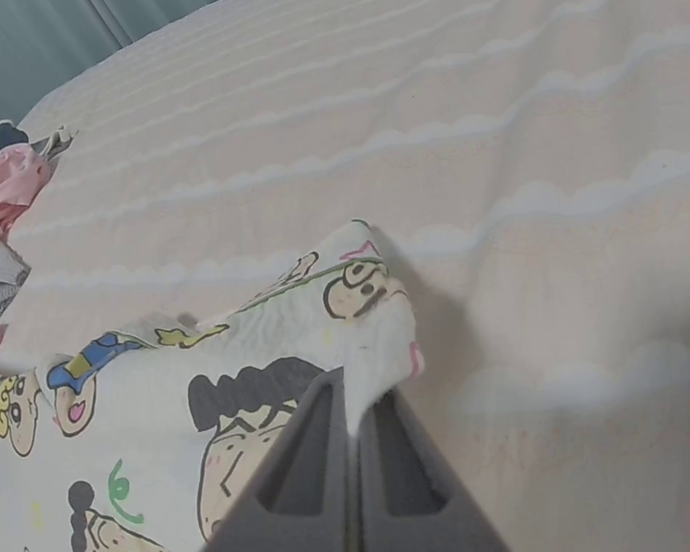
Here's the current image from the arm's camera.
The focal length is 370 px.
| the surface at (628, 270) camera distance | 12.1 centimeters |
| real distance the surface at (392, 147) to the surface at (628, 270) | 14.5 centimeters |
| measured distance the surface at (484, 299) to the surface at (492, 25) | 22.3 centimeters |
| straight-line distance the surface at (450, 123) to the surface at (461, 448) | 17.2 centimeters |
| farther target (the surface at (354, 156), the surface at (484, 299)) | The surface at (354, 156) |
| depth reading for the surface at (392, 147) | 21.6 centimeters |
